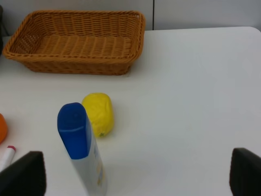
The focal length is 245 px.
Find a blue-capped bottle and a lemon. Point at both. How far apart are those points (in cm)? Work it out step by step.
Blue-capped bottle: pixel (82, 147), depth ~ 26.3 cm
Lemon: pixel (98, 114), depth ~ 41.4 cm
Gap across the image ~ 2.7 cm
Depth gap = 41.4 - 26.3 = 15.1 cm
Total distance = sqrt(gap across the image**2 + depth gap**2) = sqrt(2.7**2 + 15.1**2) = 15.3 cm
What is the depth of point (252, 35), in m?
0.634
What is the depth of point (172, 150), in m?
0.420
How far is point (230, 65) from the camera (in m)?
0.559
